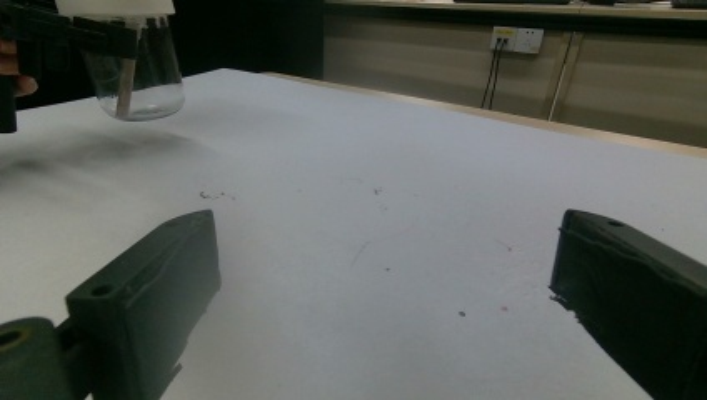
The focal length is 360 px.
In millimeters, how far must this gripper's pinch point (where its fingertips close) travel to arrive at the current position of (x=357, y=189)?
172

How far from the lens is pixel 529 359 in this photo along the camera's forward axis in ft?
0.513

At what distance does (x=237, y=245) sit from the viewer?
22.3cm

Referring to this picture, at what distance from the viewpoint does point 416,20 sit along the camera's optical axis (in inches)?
57.18

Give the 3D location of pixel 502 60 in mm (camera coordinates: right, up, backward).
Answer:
(566, 525, -1364)

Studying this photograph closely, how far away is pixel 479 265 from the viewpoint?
207 mm

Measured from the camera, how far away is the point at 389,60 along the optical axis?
158.5cm

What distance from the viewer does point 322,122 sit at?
0.412 m

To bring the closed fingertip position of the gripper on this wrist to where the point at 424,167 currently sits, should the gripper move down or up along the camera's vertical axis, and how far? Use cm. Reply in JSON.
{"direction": "up", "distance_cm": 3.4}

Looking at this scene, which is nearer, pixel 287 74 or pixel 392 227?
pixel 392 227

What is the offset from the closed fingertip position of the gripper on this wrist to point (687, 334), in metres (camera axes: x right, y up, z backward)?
(0.047, -0.016, 0.052)

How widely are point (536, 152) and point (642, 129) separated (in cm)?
124.2

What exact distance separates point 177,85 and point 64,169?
0.400 feet

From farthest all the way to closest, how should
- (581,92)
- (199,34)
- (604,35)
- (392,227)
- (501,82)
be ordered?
(501,82) > (581,92) > (604,35) > (199,34) > (392,227)

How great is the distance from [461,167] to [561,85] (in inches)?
49.51

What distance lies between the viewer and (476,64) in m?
1.411

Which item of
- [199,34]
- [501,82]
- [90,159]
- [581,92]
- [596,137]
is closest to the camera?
[90,159]

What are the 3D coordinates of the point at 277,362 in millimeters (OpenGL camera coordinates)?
(-32, -70, -155)

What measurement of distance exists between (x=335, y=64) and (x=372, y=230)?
1.634m

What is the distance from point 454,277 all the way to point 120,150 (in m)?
0.328

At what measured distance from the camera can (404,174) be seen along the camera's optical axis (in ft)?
0.996

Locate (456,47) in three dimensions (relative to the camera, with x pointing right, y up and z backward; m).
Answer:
(0.406, 0.599, -1.421)

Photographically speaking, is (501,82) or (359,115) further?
(501,82)

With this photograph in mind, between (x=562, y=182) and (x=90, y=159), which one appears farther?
(x=90, y=159)

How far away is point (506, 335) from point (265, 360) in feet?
0.357

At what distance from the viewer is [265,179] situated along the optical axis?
0.298 meters

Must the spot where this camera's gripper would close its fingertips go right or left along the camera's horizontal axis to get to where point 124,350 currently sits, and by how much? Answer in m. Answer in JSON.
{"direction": "left", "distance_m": 0.046}
